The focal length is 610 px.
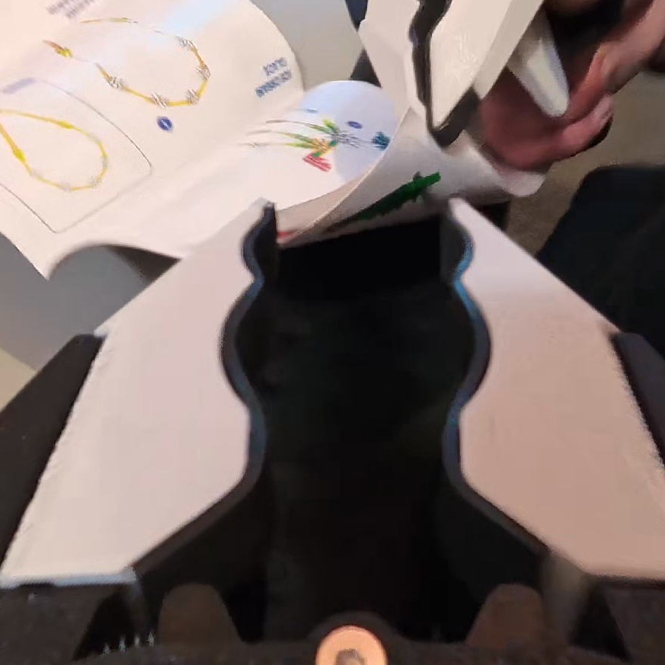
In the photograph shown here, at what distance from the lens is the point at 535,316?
9.5 centimetres

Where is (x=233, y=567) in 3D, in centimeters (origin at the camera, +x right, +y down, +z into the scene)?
(-1.1, 2.7, 7.6)

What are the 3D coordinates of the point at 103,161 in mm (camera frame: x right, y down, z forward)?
(-92, -71, 248)

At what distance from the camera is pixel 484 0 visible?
0.15m

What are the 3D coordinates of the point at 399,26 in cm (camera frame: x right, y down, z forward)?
(2.0, -8.9, 16.8)

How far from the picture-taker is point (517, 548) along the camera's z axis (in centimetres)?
6.7

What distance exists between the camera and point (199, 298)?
10.2 centimetres

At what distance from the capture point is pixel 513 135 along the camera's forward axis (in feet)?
0.78

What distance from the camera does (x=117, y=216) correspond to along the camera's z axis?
0.24m

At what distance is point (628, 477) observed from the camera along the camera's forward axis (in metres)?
0.07

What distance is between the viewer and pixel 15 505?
0.238ft

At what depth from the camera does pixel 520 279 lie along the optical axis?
10.3cm
